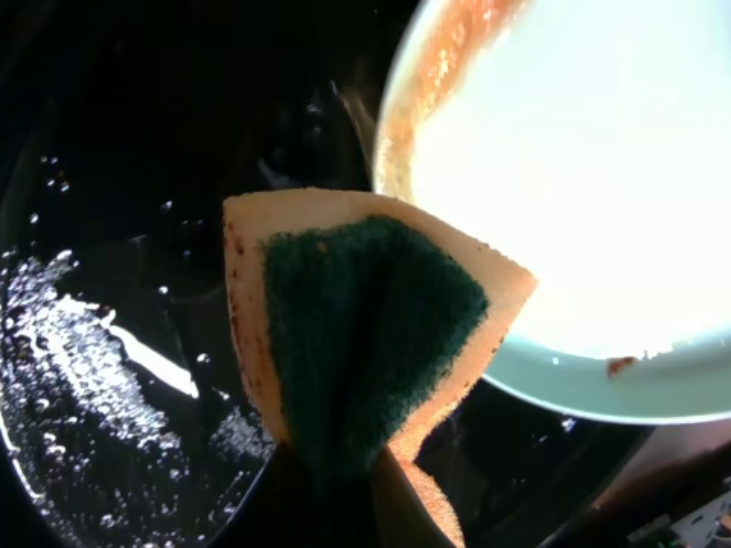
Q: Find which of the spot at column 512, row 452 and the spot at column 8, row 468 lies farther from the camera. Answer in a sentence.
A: Looking at the spot at column 512, row 452 and the spot at column 8, row 468, the one further back is the spot at column 512, row 452.
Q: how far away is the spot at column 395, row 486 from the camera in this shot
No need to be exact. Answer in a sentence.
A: The spot at column 395, row 486 appears at a camera distance of 69 mm.
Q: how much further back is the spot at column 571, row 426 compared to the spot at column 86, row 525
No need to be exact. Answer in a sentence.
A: Compared with the spot at column 86, row 525, the spot at column 571, row 426 is farther from the lens by 142 mm.
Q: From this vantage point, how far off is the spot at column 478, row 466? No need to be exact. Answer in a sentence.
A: The camera's distance to the spot at column 478, row 466 comes out to 276 mm.
